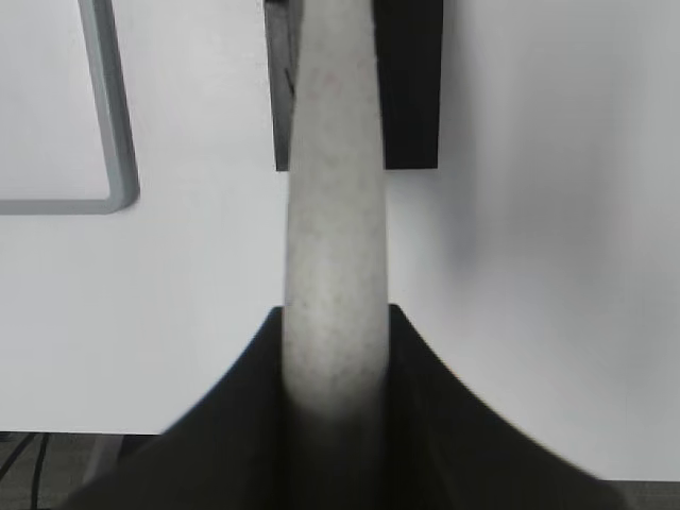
**How far into the scene is the stand at <408, 85>, counting from the camera?**
21.5 centimetres

**Is the handle at <335, 214> nearer to the camera than the spot at <582, 97>, or the other way round?**
The handle at <335, 214>

**Checking: how far is the spot at <582, 97> from the stand at <408, 85>?**
8.9 centimetres

**How much farther than the spot at <424, 171> is the spot at <40, 380> from the camera?**
5.3 centimetres

**Checking: how far is the spot at <593, 310> from my camera right now?**
28.1 centimetres

